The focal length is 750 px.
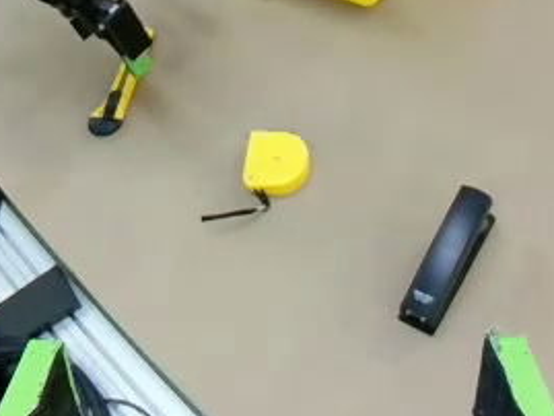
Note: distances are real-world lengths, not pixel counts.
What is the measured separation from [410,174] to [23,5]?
54.1 cm

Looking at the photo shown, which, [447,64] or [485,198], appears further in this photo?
[447,64]

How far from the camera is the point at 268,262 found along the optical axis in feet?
2.132

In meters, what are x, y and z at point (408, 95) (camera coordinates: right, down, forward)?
(0.127, -0.107, 0.706)

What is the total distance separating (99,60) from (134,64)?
13.0 cm

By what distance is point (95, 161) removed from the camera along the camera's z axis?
0.738 meters

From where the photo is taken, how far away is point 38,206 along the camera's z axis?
0.724 meters

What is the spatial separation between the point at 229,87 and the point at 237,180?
0.372 ft

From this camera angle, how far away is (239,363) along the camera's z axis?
2.003 ft

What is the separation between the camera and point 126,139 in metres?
0.745

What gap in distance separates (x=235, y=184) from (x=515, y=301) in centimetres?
27.6

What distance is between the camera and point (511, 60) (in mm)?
703

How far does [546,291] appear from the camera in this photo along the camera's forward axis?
588 mm

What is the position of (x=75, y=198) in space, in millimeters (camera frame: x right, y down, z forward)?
(-199, -7, 721)

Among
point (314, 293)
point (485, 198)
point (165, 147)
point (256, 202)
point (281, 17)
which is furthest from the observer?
point (281, 17)

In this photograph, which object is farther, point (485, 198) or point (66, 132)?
point (66, 132)

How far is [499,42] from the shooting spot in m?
0.716

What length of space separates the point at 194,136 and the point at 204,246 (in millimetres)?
122

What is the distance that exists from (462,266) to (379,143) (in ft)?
0.528

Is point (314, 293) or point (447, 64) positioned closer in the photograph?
point (314, 293)

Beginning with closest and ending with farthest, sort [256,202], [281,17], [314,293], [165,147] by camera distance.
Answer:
[314,293], [256,202], [165,147], [281,17]

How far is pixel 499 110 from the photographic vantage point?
2.222ft

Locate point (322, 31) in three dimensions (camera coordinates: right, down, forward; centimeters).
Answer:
(4.8, -18.4, 76.5)
